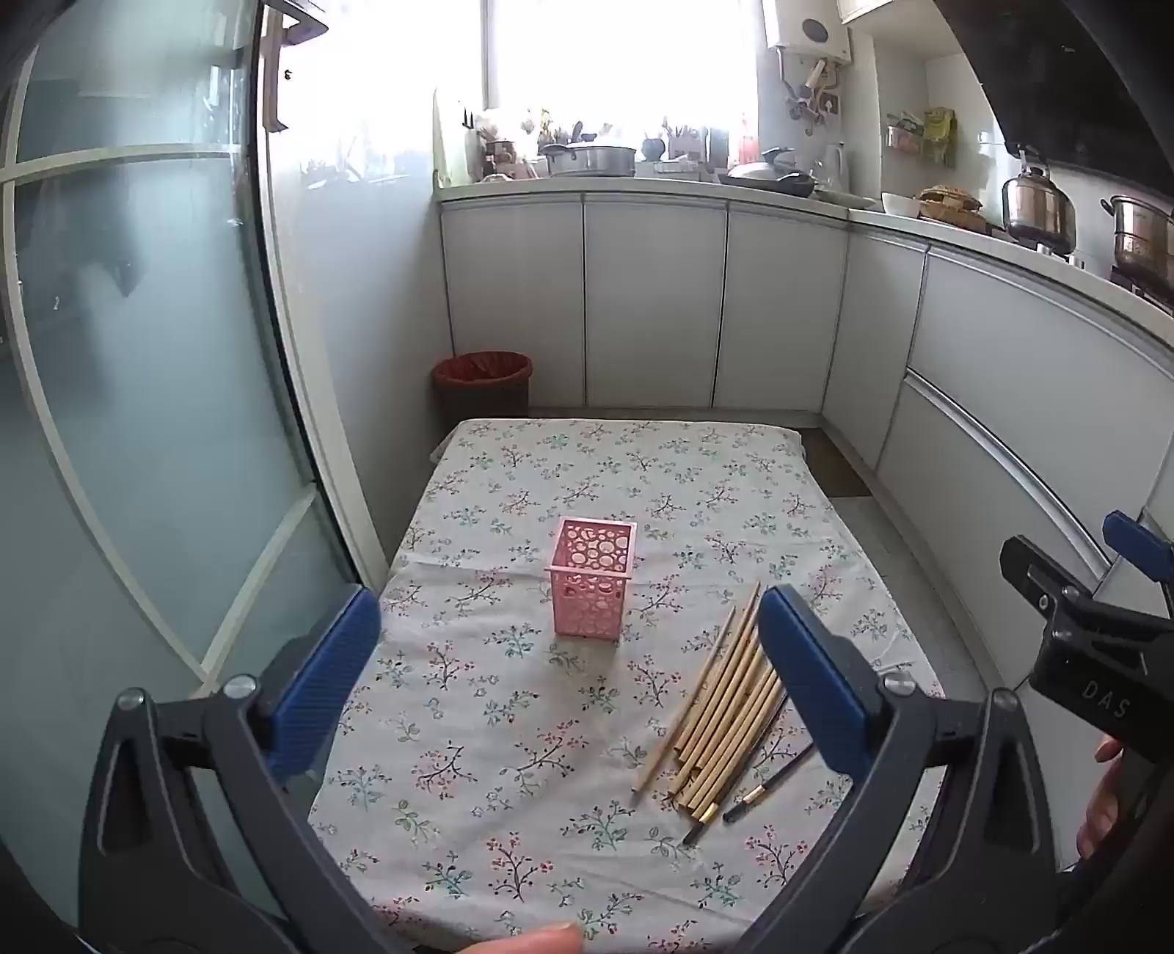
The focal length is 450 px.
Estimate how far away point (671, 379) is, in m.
1.323
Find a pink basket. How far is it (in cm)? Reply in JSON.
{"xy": [585, 601], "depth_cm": 40.6}
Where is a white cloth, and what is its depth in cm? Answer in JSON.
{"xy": [491, 743], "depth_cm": 33.0}
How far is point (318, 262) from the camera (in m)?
0.571
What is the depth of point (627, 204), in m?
1.053
